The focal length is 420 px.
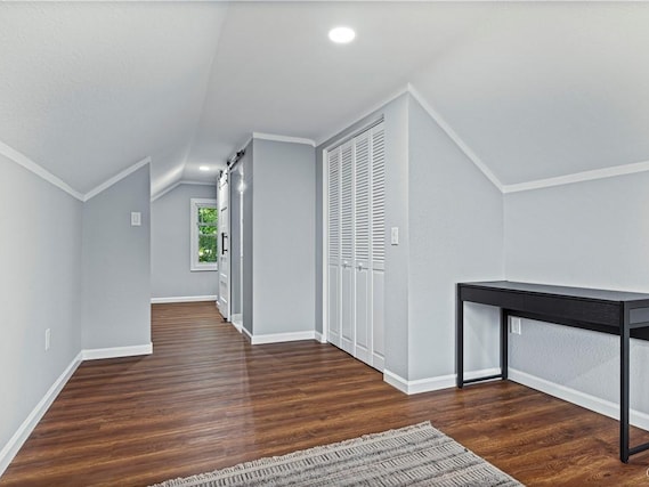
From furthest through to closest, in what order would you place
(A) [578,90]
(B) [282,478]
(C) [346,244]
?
1. (C) [346,244]
2. (A) [578,90]
3. (B) [282,478]

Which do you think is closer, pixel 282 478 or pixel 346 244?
pixel 282 478

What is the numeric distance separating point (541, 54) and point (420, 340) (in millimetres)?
1926

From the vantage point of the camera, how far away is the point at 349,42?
8.08ft

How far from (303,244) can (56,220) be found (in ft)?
7.81

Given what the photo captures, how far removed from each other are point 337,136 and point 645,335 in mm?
2939

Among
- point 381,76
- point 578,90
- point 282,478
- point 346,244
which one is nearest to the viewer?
point 282,478

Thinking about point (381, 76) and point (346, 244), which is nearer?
point (381, 76)

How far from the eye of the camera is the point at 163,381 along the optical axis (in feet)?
10.8

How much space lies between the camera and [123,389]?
3.10m

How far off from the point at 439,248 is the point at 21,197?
2558mm

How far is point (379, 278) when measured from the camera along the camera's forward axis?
11.5 feet

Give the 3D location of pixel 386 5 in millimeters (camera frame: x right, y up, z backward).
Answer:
(305, 1181, -2086)

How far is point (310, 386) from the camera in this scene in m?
3.14

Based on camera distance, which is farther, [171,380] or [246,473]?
[171,380]

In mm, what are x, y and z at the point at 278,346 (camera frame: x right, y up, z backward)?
(-470, -1058, -4343)

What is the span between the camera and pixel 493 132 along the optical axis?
2.88m

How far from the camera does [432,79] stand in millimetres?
2819

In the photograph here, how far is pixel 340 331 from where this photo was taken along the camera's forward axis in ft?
13.8

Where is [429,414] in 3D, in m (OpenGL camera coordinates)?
(0.65, -1.05, -2.59)

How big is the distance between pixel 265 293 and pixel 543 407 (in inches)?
107

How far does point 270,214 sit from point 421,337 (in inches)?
84.9

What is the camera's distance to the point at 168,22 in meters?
1.86
